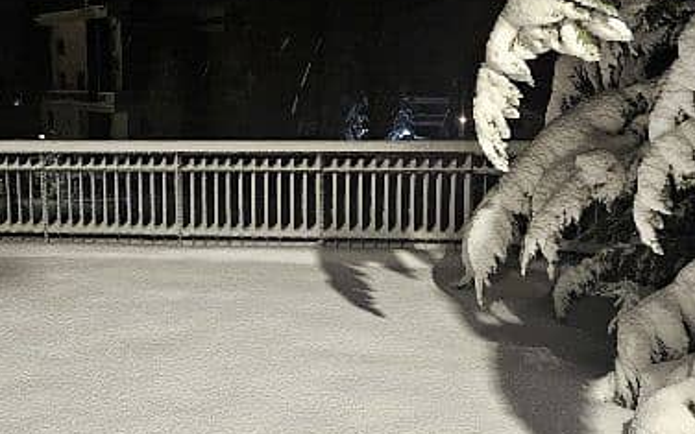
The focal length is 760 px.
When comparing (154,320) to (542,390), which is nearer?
(542,390)

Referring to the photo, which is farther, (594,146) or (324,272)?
(324,272)

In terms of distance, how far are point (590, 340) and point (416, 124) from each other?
4075cm

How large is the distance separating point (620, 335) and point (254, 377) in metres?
2.16

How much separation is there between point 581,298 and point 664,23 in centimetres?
241

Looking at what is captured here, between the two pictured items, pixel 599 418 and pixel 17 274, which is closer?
pixel 599 418

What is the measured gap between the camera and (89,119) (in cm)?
3171

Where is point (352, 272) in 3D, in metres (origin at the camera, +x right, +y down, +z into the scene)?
(0.02, 0.51, 7.33)

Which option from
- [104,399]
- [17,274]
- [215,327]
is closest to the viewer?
[104,399]

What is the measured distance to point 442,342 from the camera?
566 centimetres

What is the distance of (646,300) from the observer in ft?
14.5

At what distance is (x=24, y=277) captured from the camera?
6.91 metres

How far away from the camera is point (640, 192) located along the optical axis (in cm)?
404

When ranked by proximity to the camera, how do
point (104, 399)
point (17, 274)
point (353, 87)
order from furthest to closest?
point (353, 87)
point (17, 274)
point (104, 399)

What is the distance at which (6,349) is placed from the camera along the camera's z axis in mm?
5189

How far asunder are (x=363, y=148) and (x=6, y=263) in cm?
375

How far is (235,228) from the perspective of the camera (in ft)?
27.0

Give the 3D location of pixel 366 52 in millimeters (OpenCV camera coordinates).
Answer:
(799, -7338, 33408)

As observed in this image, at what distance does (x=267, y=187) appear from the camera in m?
8.08

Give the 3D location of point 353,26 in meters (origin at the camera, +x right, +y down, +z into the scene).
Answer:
(0.23, -8.53, 33.45)

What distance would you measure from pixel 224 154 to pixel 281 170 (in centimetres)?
67

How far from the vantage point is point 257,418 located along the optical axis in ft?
14.3

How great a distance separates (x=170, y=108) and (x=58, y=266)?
84.7ft
